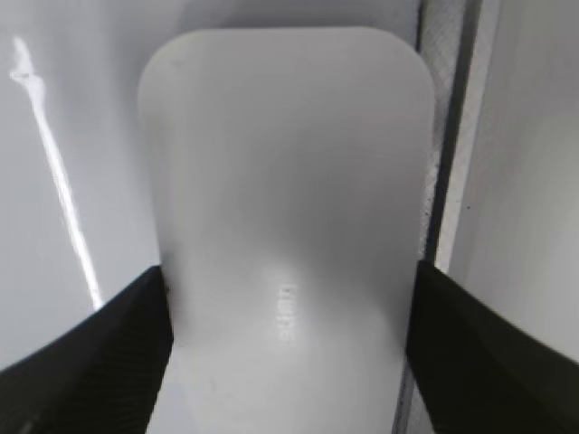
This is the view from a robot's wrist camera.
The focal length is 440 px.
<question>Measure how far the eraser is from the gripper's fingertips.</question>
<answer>38 mm.</answer>
